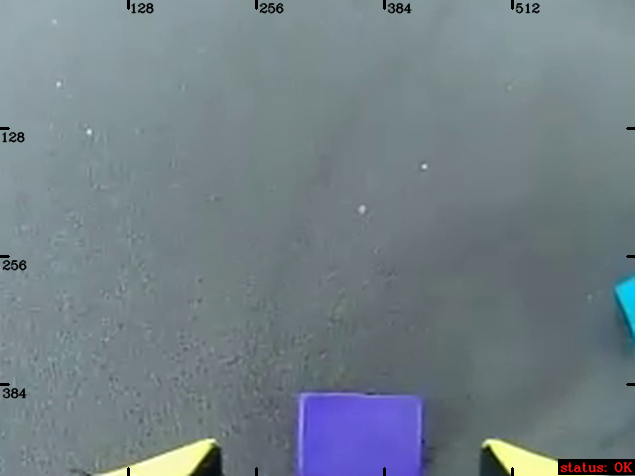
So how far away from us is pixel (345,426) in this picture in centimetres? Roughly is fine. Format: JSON {"value_cm": 10}
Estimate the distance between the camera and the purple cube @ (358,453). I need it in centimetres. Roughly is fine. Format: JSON {"value_cm": 9}
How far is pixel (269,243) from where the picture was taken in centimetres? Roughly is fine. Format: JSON {"value_cm": 14}
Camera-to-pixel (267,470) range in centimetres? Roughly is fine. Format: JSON {"value_cm": 12}
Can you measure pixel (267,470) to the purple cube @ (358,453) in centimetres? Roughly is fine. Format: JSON {"value_cm": 4}
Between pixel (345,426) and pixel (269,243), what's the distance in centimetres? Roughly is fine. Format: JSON {"value_cm": 7}
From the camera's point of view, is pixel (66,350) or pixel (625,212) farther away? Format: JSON {"value": "pixel (625,212)"}
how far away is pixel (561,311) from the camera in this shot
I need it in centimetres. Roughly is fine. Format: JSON {"value_cm": 14}
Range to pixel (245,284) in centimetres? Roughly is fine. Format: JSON {"value_cm": 14}
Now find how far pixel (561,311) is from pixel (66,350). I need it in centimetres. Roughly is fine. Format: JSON {"value_cm": 16}
